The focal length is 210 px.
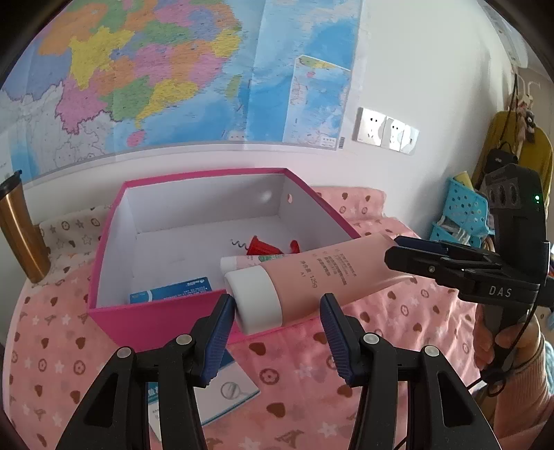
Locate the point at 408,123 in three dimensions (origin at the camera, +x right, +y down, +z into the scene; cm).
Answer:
(35.8, -33.0, 43.7)

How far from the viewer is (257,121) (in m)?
0.34

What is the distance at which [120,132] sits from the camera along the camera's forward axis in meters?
0.25

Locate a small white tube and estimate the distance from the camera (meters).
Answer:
(242,260), 0.276 meters

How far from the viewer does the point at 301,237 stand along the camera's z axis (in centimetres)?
37.0

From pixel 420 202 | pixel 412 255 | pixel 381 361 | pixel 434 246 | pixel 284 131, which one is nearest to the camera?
pixel 381 361

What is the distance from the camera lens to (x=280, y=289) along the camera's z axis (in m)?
0.12

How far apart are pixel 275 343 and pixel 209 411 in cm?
11.3

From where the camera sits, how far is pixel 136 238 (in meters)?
0.32

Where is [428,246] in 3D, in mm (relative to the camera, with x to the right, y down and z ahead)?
(150, 3, 176)

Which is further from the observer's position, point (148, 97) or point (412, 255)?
point (148, 97)

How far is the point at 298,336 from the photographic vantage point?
0.796ft

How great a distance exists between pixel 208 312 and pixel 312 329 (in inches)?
5.70

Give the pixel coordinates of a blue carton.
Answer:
(173, 293)

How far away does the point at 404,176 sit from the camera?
0.55 metres

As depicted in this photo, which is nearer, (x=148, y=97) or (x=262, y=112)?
(x=148, y=97)

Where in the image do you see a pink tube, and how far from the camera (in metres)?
[312, 277], 0.129 metres

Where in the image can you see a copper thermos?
(17, 225)

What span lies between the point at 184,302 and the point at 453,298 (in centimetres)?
44.4

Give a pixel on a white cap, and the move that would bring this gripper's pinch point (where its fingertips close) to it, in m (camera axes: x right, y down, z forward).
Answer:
(257,300), offset (-0.011, -0.004, -0.018)

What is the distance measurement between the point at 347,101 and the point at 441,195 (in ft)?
2.10

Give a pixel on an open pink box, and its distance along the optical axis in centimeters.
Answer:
(155, 314), 14.1 centimeters

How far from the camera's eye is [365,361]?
6.7 centimetres
